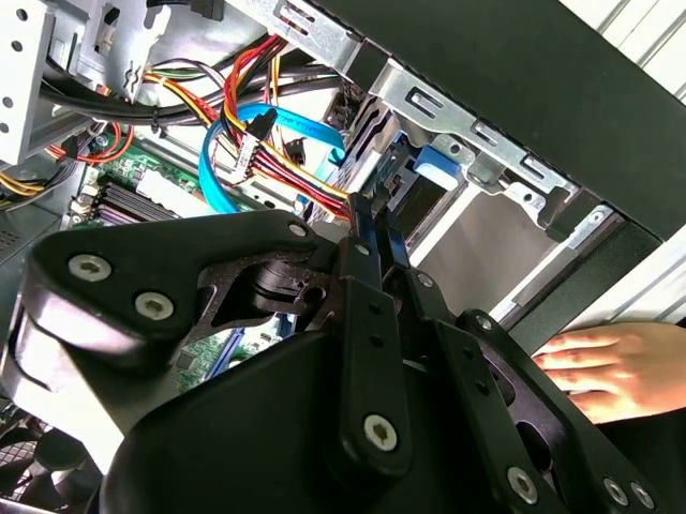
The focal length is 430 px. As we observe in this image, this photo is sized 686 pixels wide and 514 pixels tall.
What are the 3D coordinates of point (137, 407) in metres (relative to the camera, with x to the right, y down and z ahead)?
(-0.032, 0.024, 0.066)

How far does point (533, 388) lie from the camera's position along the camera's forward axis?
104 mm

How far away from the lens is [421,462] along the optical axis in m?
0.072

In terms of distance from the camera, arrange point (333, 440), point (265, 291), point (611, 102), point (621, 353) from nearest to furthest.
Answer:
point (333, 440), point (265, 291), point (611, 102), point (621, 353)

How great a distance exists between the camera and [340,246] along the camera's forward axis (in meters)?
0.125

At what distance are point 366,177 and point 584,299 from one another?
0.331ft

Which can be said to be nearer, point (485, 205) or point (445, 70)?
point (445, 70)

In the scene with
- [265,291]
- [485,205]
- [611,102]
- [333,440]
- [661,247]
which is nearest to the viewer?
[333,440]

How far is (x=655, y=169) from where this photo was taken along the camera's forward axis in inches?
5.55

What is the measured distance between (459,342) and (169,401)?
63mm

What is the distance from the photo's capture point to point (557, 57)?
12.4 centimetres

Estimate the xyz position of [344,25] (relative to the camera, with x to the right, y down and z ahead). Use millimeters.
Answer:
(1, -67, 123)

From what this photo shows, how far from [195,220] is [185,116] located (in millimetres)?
186

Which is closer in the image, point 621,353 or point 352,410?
point 352,410

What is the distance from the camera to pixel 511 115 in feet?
0.437

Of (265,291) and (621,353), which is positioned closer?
(265,291)

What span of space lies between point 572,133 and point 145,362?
13.8 centimetres

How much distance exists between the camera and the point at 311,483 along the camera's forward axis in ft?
0.199

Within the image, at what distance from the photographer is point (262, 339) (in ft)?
1.306

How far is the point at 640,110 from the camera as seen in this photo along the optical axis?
131 millimetres

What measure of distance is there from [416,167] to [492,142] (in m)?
0.027

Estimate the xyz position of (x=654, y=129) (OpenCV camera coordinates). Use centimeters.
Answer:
(10.0, -4.0, 13.4)

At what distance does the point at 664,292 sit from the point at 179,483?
454mm
